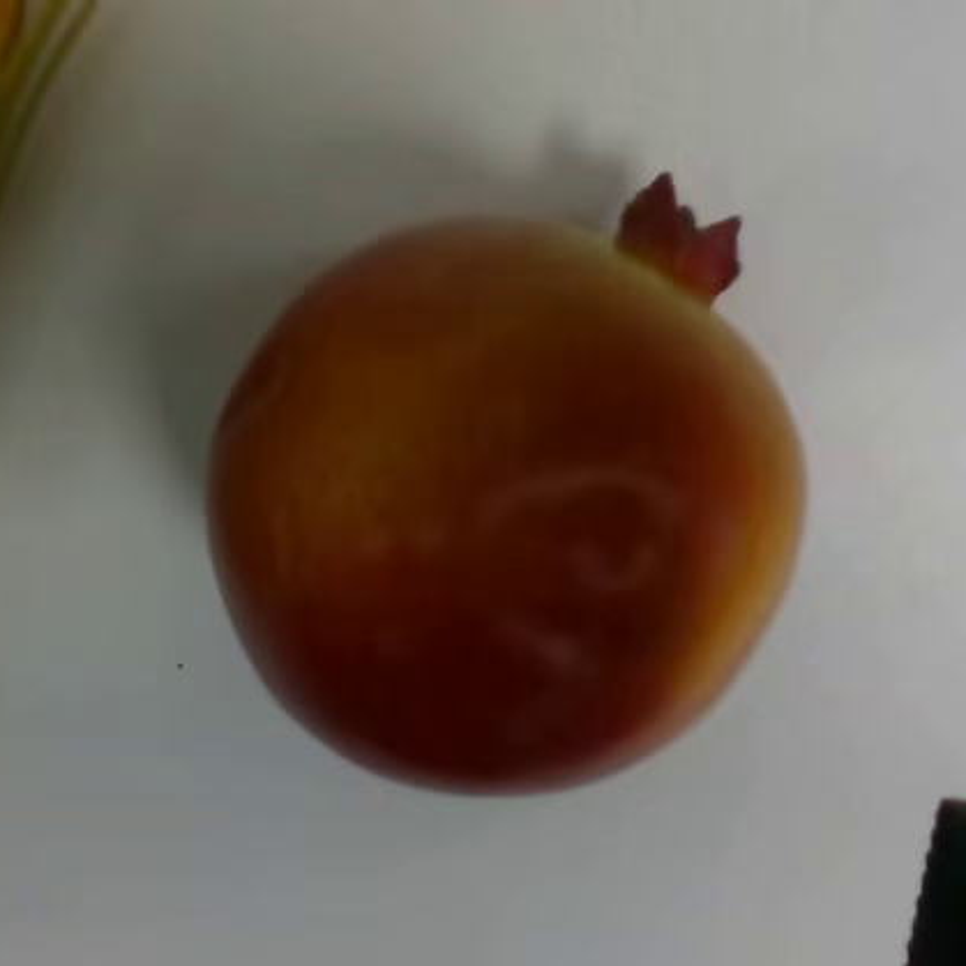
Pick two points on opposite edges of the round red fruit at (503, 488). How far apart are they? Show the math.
Actual size: about 7.1 cm
Edge pixels: (450, 223), (564, 786)
Size in pixels = sqrt((564 - 450)^2 + (786 - 223)^2) = 574 px
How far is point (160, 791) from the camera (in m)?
0.25
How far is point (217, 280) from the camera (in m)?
0.22
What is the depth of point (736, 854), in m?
0.25
